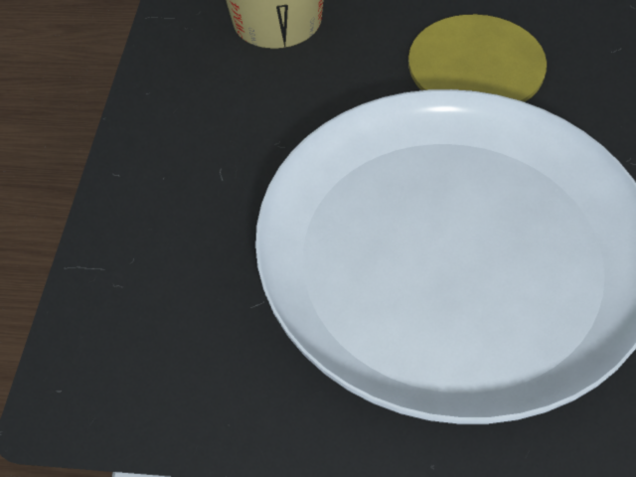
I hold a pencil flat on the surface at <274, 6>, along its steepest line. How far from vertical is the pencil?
5 deg.
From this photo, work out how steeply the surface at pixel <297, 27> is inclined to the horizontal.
84 deg.
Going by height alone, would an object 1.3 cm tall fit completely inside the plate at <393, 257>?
Yes.
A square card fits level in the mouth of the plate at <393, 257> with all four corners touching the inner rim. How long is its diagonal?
21.7 cm.
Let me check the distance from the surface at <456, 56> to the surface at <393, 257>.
17.4 cm.
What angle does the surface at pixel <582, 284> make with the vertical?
90 deg.
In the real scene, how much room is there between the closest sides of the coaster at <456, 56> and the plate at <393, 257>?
1.7 cm.
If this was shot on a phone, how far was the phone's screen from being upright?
55 deg.
